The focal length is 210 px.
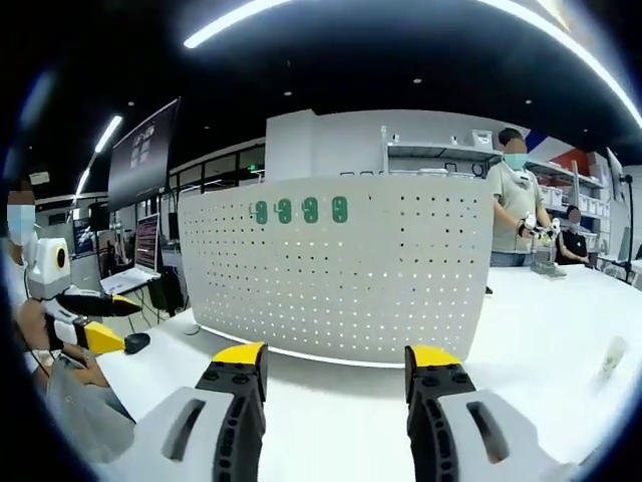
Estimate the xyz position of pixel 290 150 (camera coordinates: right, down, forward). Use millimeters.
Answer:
(-599, -1371, 2728)

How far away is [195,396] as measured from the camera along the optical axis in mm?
44

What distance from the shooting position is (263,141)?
11.433ft

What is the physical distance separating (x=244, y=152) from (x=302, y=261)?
13.637 feet

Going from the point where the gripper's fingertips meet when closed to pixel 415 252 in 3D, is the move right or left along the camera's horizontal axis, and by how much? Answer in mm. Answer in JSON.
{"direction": "right", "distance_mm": 125}

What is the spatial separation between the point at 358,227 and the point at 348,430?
330mm

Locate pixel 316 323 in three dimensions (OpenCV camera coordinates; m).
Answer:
(-0.032, 0.151, 0.400)

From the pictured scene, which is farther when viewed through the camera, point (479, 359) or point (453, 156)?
point (453, 156)

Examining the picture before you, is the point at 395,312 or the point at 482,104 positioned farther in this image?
the point at 482,104

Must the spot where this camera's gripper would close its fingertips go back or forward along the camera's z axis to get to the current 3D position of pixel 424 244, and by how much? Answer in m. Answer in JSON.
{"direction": "forward", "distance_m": 0.198}

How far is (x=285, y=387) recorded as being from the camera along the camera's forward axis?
32.9 cm

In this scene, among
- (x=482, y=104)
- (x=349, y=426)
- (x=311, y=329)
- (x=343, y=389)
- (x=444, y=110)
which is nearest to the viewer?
(x=349, y=426)

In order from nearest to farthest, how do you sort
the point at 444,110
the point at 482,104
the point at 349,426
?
the point at 349,426 < the point at 482,104 < the point at 444,110

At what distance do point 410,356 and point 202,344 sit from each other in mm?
541

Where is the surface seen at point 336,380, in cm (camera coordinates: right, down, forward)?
(0.7, 25.4, 35.1)

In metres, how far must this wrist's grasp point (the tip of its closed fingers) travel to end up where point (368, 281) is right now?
0.237

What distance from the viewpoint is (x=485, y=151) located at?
1790 mm

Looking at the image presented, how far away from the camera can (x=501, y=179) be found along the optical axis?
1006 mm

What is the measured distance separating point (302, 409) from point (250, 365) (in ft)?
0.983

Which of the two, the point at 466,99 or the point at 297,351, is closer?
the point at 297,351

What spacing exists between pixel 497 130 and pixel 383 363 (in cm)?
357.8

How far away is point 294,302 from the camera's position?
1.325ft

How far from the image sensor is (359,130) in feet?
8.742

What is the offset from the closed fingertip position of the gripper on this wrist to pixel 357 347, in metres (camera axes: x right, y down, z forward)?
(0.038, 0.144, 0.260)

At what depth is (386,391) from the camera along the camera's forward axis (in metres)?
0.311

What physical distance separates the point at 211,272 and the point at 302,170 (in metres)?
2.533

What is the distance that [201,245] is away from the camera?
44.8cm
